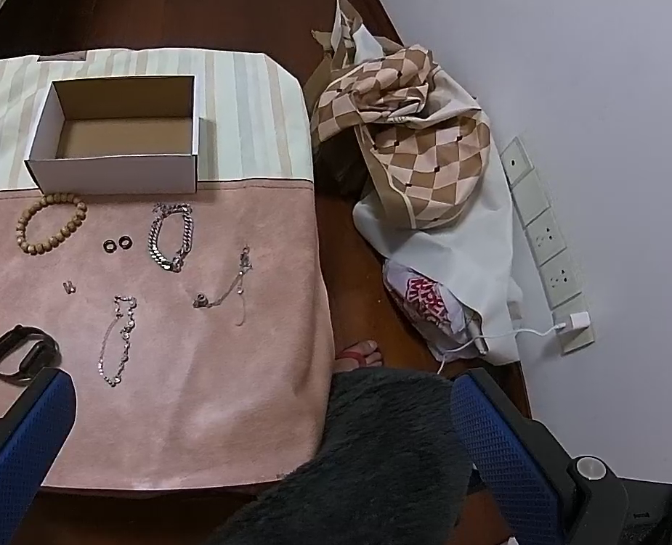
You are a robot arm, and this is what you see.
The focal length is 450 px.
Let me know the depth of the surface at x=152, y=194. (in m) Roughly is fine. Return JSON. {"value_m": 0.46}
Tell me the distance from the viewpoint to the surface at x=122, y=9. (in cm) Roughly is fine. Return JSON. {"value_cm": 117}
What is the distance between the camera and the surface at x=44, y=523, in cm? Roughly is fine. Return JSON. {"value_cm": 63}
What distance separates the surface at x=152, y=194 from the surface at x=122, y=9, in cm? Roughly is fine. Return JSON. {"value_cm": 117}
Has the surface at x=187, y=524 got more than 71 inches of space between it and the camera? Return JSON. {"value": false}
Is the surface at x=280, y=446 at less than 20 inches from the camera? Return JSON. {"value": true}
